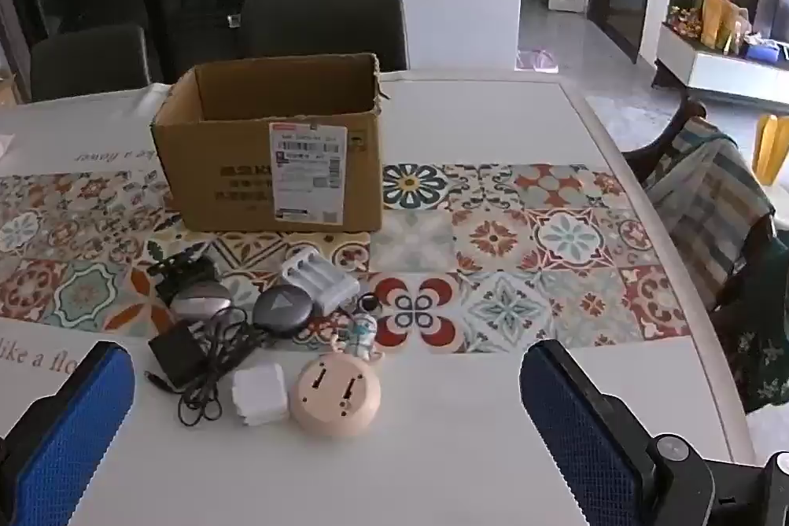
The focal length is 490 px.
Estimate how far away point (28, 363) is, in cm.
43.4
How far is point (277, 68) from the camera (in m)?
0.57
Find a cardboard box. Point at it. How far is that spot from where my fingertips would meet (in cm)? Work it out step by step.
Where the fingertips would meet: at (331, 343), depth ≈ 12.9 cm
Cardboard box: at (238, 195), depth ≈ 51.5 cm
Forward = object depth - fingertip depth = 51.5 - 12.9 = 38.6 cm
Right of the fingertips ≈ -9.6 cm
Down from the fingertips ≈ -5.2 cm
Straight-line distance = √(forward² + right² + down²) = √(38.6² + (-9.6)² + (-5.2)²) = 40.1 cm
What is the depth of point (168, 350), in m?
0.41
